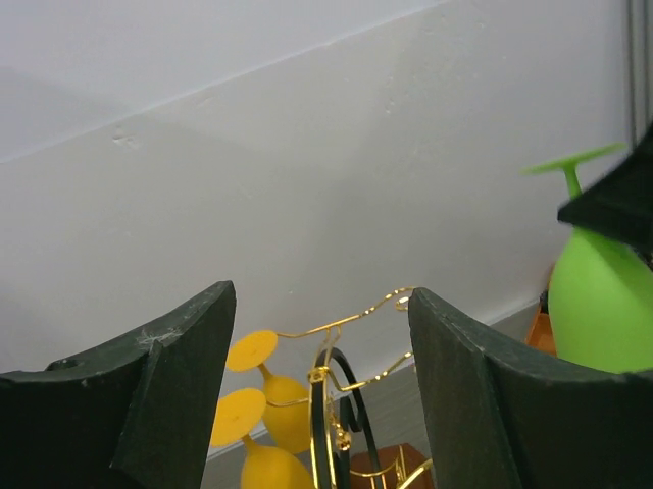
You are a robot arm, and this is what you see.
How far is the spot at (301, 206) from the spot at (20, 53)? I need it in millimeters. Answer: Somewhere around 417mm.
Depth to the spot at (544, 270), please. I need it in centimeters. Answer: Roughly 80.9cm.
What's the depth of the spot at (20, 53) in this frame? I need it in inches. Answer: 19.7in from the camera.
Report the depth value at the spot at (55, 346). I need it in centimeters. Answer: The camera is 62.5cm from the spot at (55, 346).
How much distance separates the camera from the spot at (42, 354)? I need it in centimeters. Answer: The spot at (42, 354) sits about 62.4cm away.
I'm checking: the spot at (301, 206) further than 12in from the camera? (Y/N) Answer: Y
